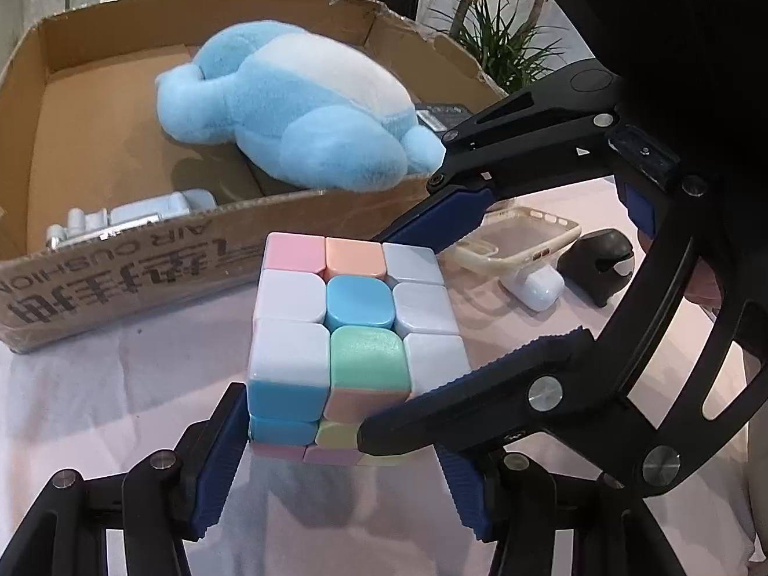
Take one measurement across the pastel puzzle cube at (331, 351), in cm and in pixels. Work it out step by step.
Actual span ≈ 5.6 cm
Endpoints: (251, 343), (468, 365)
Apparent span = √((468 − 251)² + (365 − 343)²) = 218 px
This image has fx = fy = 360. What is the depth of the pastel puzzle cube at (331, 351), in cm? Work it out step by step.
Distance = focal length × actual span ÷ apparent span = 360 × 5.6 ÷ 218 = 9.2 cm
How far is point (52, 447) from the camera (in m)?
0.110
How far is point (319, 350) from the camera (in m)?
0.087
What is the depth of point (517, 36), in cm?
107.6
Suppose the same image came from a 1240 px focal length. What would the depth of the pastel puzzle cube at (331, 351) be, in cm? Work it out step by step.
Distance = focal length × actual span ÷ apparent span = 1240 × 5.6 ÷ 218 = 31.9 cm
